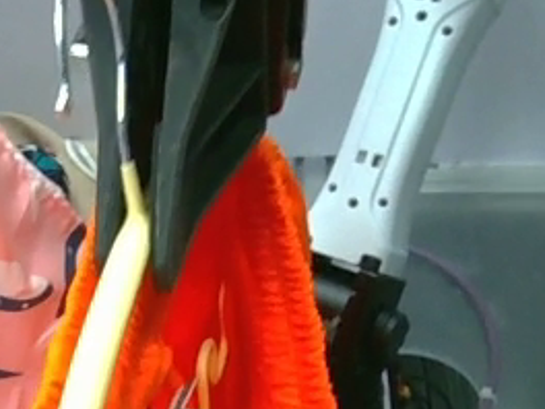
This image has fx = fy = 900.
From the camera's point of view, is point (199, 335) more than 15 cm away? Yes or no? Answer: Yes
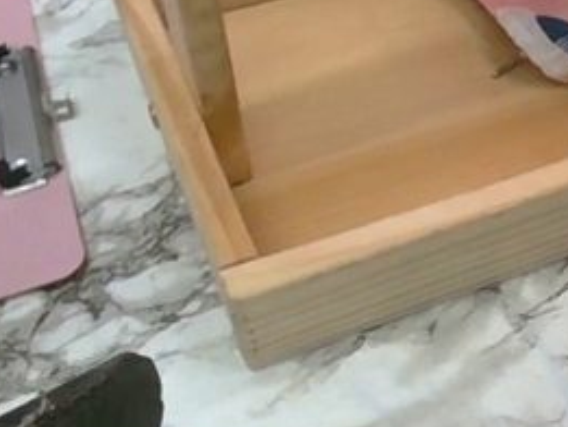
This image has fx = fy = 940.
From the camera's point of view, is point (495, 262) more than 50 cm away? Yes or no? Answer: No
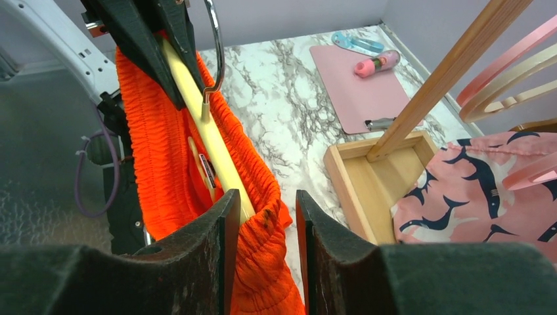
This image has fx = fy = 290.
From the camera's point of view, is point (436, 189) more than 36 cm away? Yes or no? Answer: Yes
